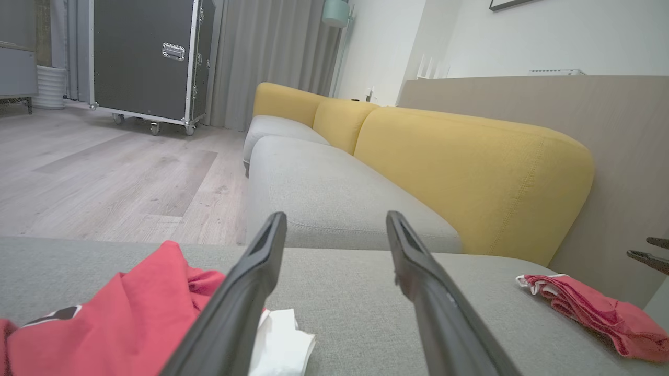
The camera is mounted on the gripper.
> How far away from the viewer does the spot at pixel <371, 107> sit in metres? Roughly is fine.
1.6 m
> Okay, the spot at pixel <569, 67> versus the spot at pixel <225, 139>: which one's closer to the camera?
the spot at pixel <569, 67>
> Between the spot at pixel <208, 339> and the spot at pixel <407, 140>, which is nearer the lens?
the spot at pixel <208, 339>
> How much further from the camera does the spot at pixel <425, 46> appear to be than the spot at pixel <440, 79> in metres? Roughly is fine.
0.3 m
